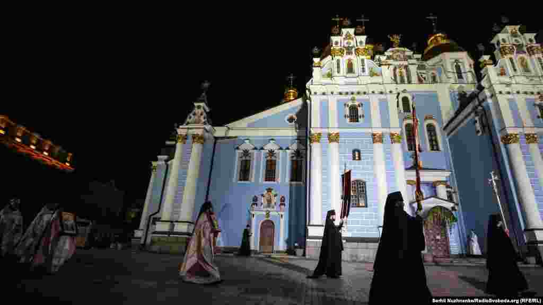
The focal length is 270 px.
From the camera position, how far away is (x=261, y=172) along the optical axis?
64.4ft

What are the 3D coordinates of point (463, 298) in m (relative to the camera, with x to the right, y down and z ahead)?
(3.00, 2.29, 4.29)

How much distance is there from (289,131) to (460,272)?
13.6 metres

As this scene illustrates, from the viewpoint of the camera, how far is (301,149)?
1995cm

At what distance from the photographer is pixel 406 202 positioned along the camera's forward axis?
16.3 meters

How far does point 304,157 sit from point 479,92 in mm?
11642

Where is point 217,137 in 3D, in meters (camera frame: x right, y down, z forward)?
(-4.16, -1.16, 21.02)

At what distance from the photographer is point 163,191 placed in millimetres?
21422

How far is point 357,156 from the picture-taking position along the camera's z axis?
16.9 m

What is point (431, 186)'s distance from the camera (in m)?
17.9

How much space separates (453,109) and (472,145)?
13.9 ft

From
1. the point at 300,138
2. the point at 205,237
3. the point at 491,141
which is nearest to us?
the point at 205,237

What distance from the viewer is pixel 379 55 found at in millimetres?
21953

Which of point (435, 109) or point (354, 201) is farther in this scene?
point (435, 109)

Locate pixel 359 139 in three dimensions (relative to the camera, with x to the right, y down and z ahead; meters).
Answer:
(5.56, -0.82, 17.31)

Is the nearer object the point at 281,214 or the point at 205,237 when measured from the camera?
the point at 205,237

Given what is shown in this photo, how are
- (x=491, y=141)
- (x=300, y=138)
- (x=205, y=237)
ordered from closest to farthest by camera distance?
(x=205, y=237)
(x=491, y=141)
(x=300, y=138)

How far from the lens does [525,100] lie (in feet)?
52.1

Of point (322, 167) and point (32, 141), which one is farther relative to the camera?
point (32, 141)

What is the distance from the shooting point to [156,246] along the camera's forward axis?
1620 centimetres

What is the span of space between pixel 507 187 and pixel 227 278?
51.1ft

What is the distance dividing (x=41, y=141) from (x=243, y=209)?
64.7 ft

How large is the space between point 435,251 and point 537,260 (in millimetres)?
4563
